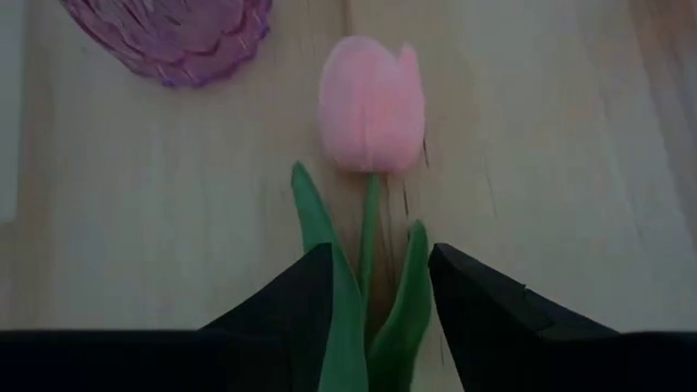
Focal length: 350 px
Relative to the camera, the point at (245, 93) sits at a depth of 14.2 cm.
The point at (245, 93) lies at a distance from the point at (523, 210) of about 11.6 cm.
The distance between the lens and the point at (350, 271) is 12.1 cm.
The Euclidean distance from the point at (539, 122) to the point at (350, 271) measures 9.2 cm.
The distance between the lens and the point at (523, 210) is 13.0 cm.
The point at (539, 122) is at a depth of 13.6 cm.
